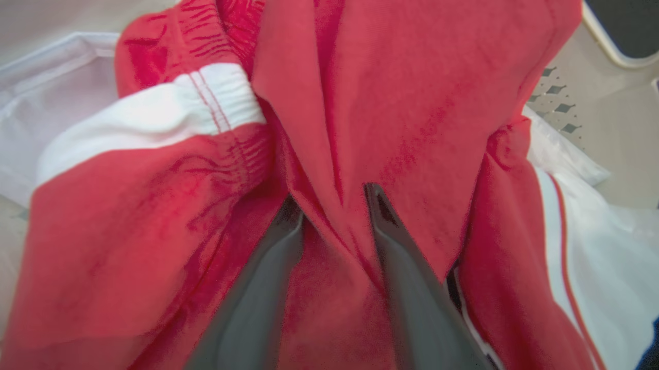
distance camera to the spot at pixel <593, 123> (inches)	5
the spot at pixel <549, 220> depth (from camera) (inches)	4
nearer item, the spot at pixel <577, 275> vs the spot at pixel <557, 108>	spot at pixel <577, 275>
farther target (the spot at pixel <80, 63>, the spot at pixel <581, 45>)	spot at pixel <581, 45>
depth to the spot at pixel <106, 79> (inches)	4
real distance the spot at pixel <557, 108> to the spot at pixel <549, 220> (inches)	4
